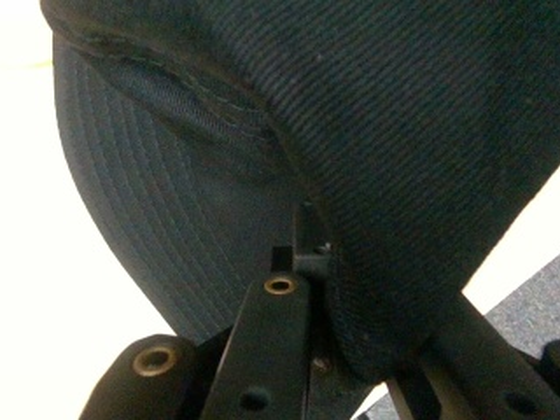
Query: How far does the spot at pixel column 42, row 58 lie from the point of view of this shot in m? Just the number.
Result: 0.278
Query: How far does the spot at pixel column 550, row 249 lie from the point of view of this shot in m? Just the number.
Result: 0.301
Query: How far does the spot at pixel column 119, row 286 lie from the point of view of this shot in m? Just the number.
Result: 0.290
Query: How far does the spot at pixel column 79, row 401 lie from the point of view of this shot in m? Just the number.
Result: 0.294
